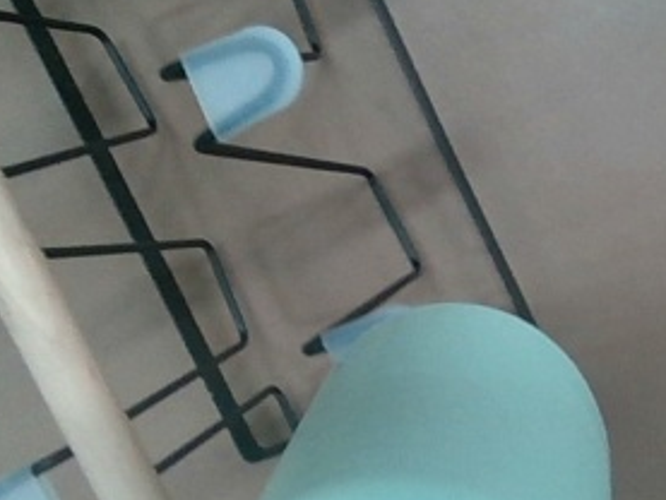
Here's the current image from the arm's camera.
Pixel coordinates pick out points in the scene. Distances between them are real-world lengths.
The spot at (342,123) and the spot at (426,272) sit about 2.6 inches from each other.
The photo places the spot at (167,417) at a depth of 16.3 inches.
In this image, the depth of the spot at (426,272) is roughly 14.3 inches.
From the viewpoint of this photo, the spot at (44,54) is 15.3 inches away.
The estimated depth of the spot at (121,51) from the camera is 15.3 inches.
